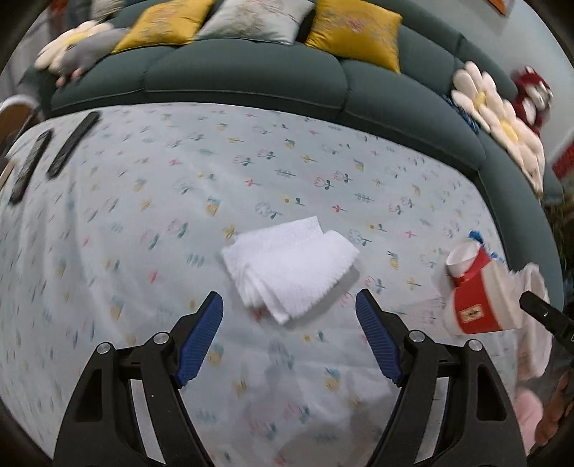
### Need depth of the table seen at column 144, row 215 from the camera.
0.189 meters.

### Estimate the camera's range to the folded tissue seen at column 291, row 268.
0.173 meters.

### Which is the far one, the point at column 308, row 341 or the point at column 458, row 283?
The point at column 458, row 283.

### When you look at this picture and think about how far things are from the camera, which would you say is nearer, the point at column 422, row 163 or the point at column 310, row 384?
The point at column 310, row 384.

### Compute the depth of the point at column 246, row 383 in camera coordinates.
0.139 meters.

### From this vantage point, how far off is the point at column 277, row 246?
0.187 meters.

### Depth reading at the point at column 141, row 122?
0.253 meters.

